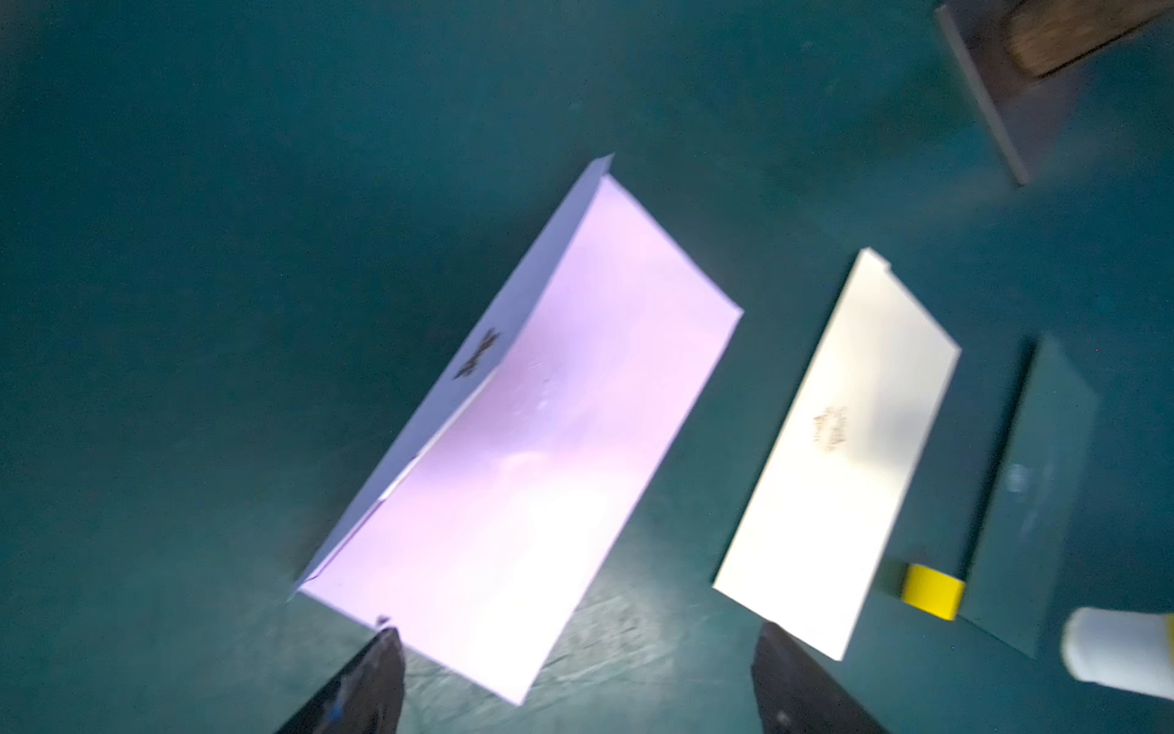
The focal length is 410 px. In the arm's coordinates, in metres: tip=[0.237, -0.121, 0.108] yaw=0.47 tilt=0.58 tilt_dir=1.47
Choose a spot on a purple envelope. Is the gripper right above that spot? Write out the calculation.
Purple envelope: at (466, 546)
Where the gripper would land: (509, 512)
Gap right in the image ≈ -0.019 m
Gap up in the image ≈ -0.013 m
Image right, in the arm's axes = (cos(yaw), sin(yaw)) = (cos(0.47), sin(0.47)) = (0.892, 0.453)
Image up, in the arm's axes = (-sin(yaw), cos(yaw)) = (-0.453, 0.892)
Move = gap right * image right + gap up * image up = -0.019 * (0.892, 0.453) + (-0.013) * (-0.453, 0.892) = (-0.011, -0.020) m
Target = tip + move = (0.237, -0.121) + (-0.011, -0.020) = (0.226, -0.141) m
Length of the move = sqrt((-0.011)^2 + (-0.020)^2) = 0.023 m
Lined up (within 0.02 m)? 0.023 >= 0.02, so no
